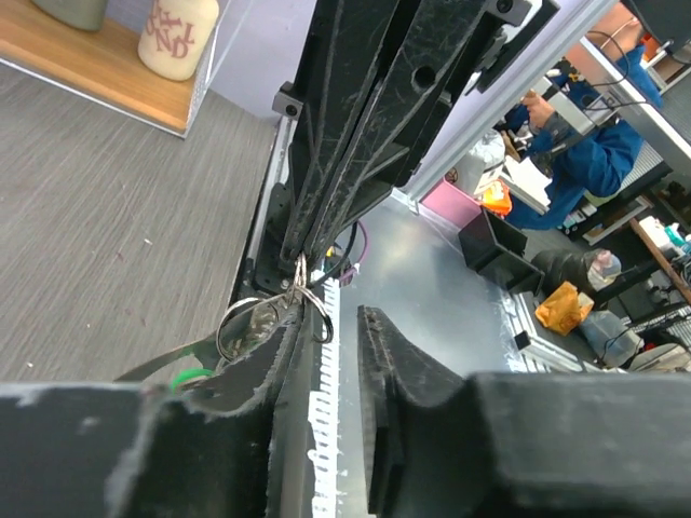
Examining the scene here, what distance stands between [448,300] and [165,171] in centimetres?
46.9

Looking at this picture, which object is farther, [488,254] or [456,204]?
[456,204]

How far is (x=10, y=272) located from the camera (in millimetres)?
333

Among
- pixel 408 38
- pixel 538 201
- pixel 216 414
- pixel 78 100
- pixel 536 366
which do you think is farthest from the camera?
pixel 538 201

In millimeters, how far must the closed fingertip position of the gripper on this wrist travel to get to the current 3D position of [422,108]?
96

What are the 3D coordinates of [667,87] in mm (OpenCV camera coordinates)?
(3100, -1673, 4045)

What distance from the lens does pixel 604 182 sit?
1340mm

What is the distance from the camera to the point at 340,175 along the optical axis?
151 millimetres

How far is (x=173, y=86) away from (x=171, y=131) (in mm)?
91

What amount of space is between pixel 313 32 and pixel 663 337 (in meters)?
3.967

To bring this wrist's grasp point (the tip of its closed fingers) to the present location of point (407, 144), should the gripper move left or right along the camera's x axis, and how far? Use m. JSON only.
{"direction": "right", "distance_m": 0.031}

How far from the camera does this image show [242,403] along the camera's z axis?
0.212ft

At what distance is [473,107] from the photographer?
746mm

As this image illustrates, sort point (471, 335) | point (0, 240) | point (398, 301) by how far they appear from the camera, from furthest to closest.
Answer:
point (471, 335) → point (398, 301) → point (0, 240)

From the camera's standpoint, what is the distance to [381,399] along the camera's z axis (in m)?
0.094

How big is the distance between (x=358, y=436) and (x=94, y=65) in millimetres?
546

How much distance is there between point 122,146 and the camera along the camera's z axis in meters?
0.486

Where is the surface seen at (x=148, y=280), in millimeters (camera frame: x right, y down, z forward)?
(-189, 18, 402)

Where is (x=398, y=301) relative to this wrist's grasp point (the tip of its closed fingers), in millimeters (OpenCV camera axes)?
(80, 41, 471)

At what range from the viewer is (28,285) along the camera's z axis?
33.5 cm

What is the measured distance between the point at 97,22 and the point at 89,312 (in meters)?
0.428

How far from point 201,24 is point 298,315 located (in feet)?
1.858

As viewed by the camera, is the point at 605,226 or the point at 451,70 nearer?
the point at 451,70

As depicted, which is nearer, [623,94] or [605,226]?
[623,94]

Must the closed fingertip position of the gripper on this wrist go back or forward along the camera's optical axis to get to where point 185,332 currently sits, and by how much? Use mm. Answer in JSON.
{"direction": "forward", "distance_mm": 242}

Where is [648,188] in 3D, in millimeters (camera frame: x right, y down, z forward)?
(2883, -697, 4003)

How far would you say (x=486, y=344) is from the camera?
0.693 meters
